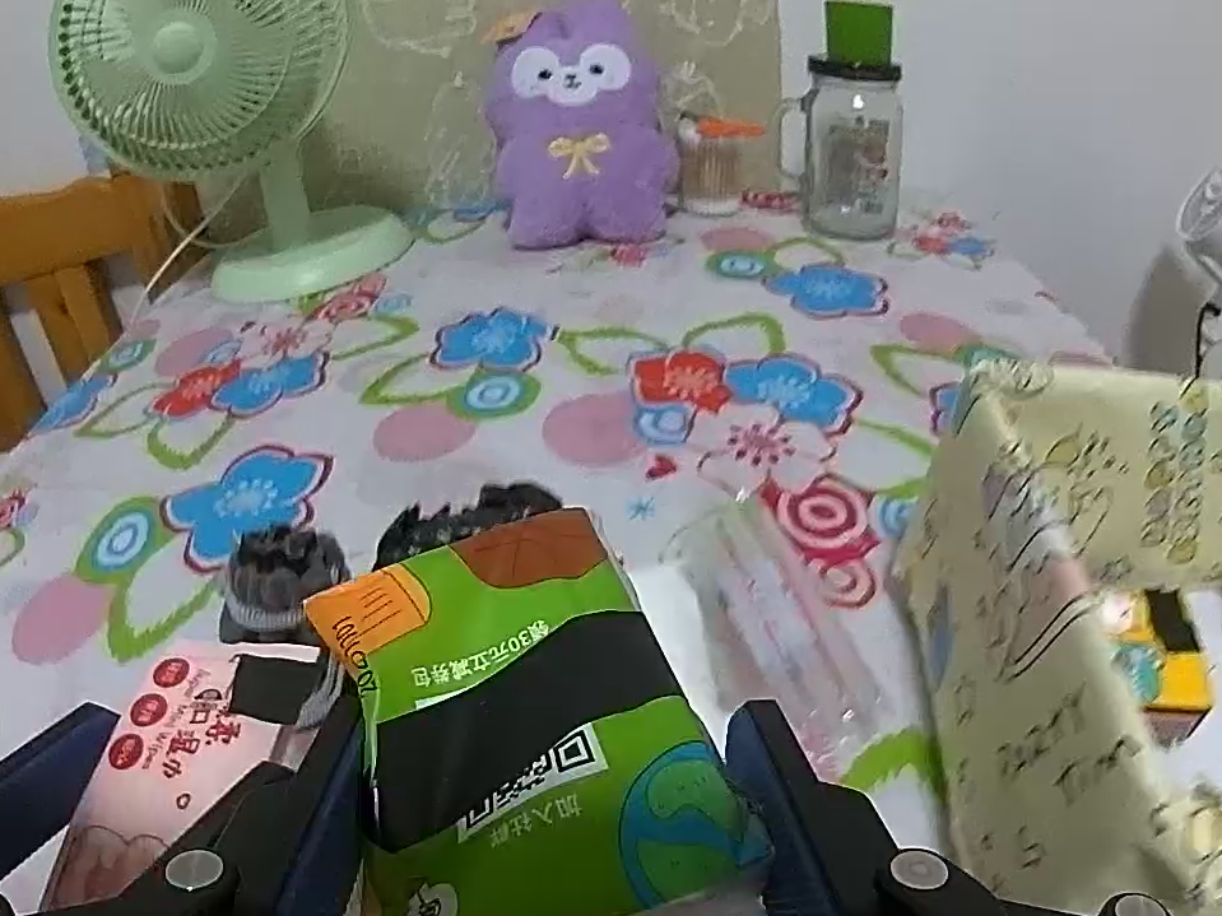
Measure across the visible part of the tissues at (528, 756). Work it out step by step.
True size ≈ 4.7 cm
Endpoints: (367, 821), (683, 694)
Apparent size = √((683 - 367)² + (821 - 694)²) = 341 px
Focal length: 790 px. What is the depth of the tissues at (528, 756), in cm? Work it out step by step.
Distance from the camera = focal length × true size / apparent size = 790 × 4.7 / 341 = 10.9 cm
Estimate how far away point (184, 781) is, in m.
0.13
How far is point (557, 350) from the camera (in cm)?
43.8
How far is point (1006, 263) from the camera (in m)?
0.51
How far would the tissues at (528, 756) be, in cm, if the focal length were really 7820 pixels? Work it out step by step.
Distance from the camera = focal length × true size / apparent size = 7820 × 4.7 / 341 = 107.8 cm
